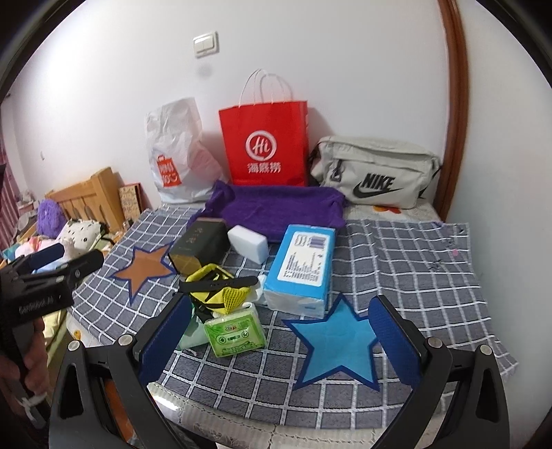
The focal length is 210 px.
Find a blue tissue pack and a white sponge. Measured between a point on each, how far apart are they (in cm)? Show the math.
Blue tissue pack: at (297, 279), depth: about 29.9 cm
White sponge: at (252, 245), depth: about 38.4 cm
Gap across the image: about 8.9 cm
Depth gap = 38.4 - 29.9 = 8.5 cm
Distance = sqrt(gap across the image^2 + depth gap^2) = sqrt(8.9^2 + 8.5^2) = 12.3 cm
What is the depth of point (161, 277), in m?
0.390
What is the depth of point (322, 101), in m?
0.539
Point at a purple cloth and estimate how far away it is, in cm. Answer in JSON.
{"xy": [265, 209], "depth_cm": 56.0}
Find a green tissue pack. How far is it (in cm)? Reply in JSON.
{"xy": [236, 332], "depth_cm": 25.6}
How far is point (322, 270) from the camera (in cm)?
30.9
